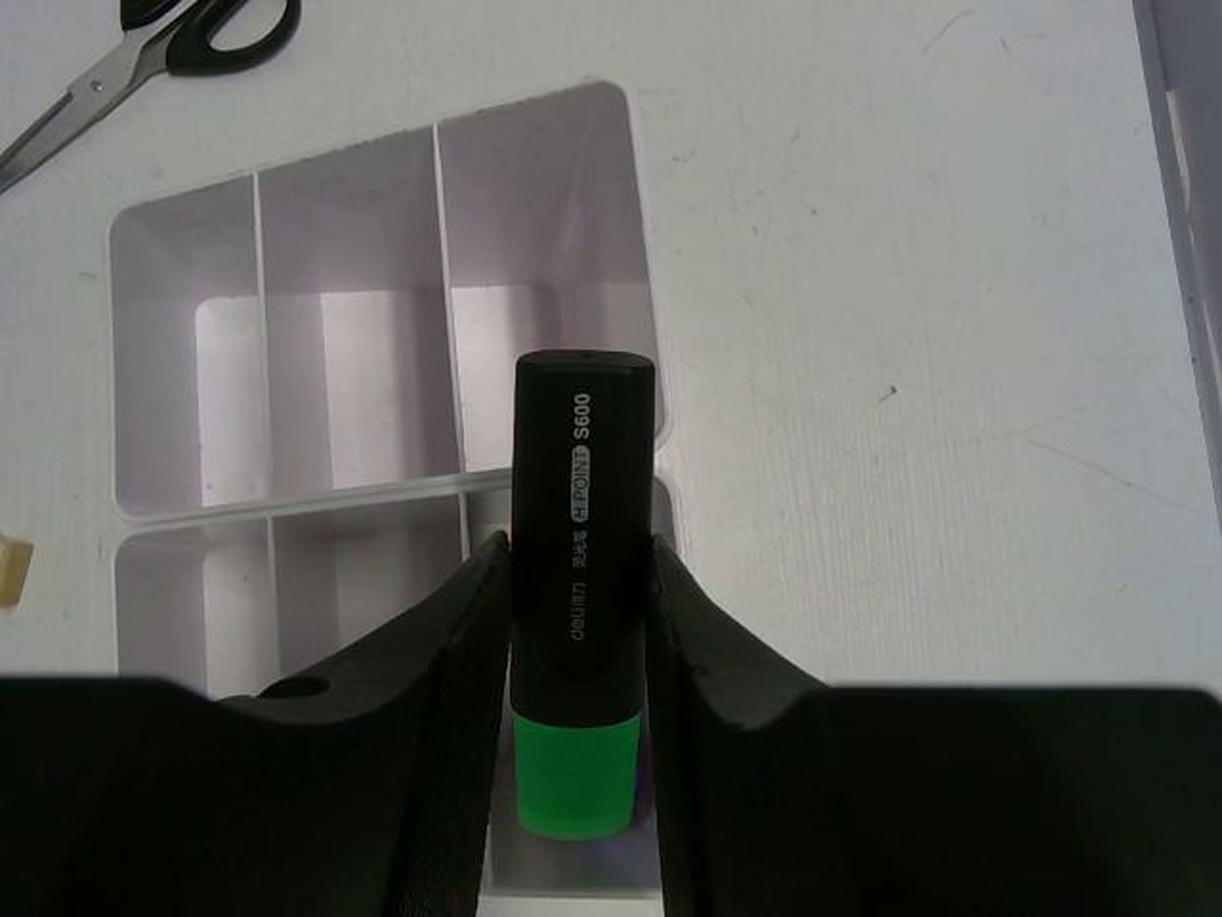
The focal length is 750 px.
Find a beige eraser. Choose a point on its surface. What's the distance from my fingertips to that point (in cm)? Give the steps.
Where the fingertips would meet: at (579, 553), depth ≈ 14.9 cm
Beige eraser: at (14, 553), depth ≈ 25.6 cm
Forward = object depth - fingertip depth = 25.6 - 14.9 = 10.7 cm
Right of the fingertips ≈ -20.0 cm
Down from the fingertips ≈ 1.2 cm
Straight-line distance = √(forward² + right² + down²) = √(10.7² + (-20.0)² + 1.2²) = 22.7 cm
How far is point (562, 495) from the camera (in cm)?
12.9
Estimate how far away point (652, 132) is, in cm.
33.1
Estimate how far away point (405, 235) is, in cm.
24.9
